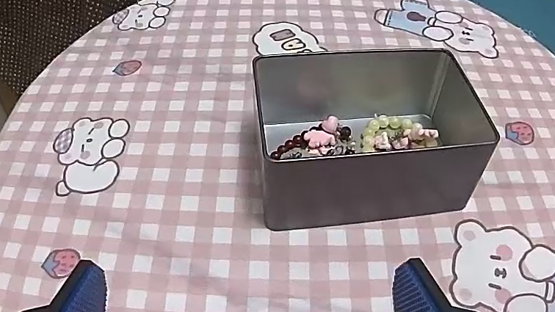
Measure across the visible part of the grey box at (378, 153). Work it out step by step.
Real span ≈ 11.6 cm
Endpoints: (372, 50), (383, 220)
Span in the image = sqrt((383 - 372)^2 + (220 - 50)^2) = 170 px
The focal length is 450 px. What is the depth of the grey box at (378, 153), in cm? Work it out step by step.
Depth = focal length * real span / span in the image = 450 * 11.6 / 170 = 30.7 cm
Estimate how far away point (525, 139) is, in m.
0.334
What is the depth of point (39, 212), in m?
0.300
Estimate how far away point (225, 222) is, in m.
0.295
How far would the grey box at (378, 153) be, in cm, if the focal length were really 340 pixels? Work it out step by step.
Depth = focal length * real span / span in the image = 340 * 11.6 / 170 = 23.2 cm
